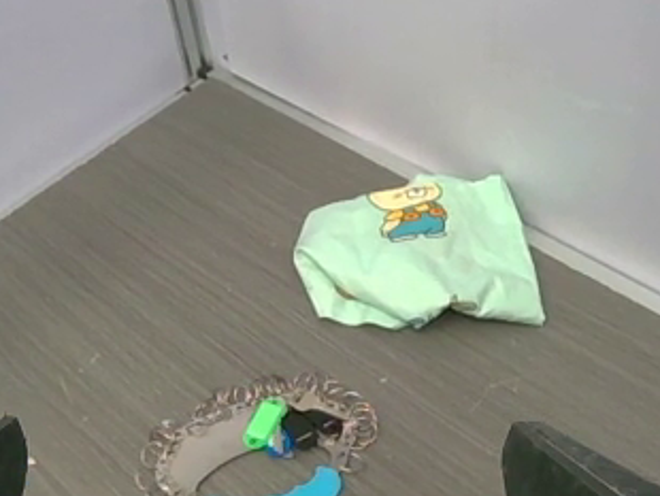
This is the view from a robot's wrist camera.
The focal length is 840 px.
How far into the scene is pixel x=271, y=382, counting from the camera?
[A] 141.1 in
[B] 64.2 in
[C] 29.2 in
[C]
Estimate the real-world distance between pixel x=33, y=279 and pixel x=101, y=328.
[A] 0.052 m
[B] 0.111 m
[B]
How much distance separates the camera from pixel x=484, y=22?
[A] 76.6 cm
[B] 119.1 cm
[A]
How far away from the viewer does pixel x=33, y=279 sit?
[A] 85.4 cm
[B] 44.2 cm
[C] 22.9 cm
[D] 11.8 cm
[A]
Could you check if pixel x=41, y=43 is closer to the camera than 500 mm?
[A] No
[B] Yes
[A]
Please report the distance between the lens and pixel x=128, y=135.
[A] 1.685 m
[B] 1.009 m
[B]
